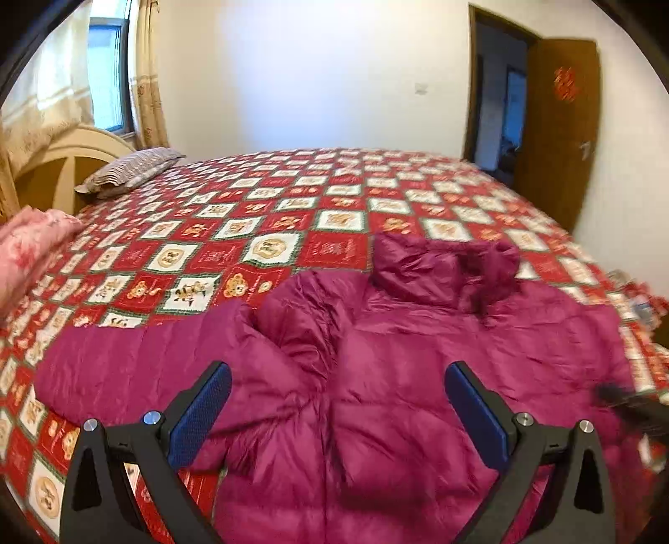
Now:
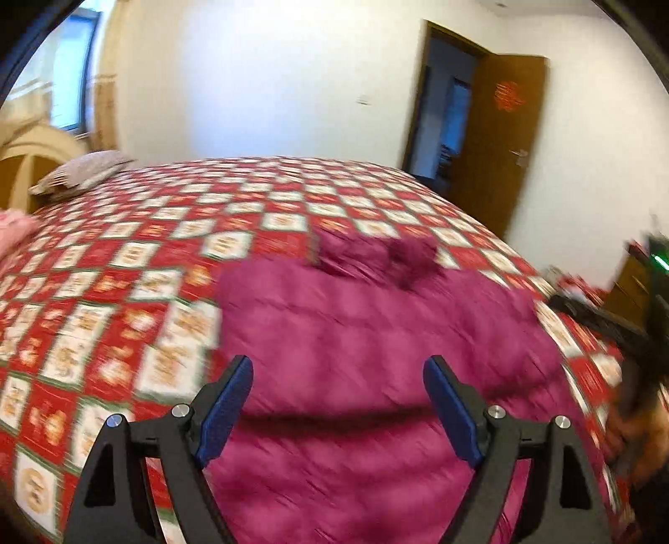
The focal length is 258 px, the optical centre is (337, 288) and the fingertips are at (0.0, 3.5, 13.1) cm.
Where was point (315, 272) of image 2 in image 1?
[373, 290]
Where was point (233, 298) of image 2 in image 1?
[270, 315]
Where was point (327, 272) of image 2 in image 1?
[388, 291]
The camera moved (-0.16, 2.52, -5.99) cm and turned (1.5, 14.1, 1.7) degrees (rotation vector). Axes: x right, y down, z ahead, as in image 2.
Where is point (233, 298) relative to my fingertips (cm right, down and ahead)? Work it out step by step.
Match in image 1: (270, 315)
Lens distortion: too large to triangulate
Depth by eye ≈ 24.5 cm
Right of the camera ≈ -10.5 cm
Down from the camera ≈ 1.0 cm
Offset = (right, down, depth) - fingertips = (-10.5, 1.0, 24.5) - (0.0, 3.5, 13.1) = (-10.5, -2.5, 11.4) cm
Between the fingers? no
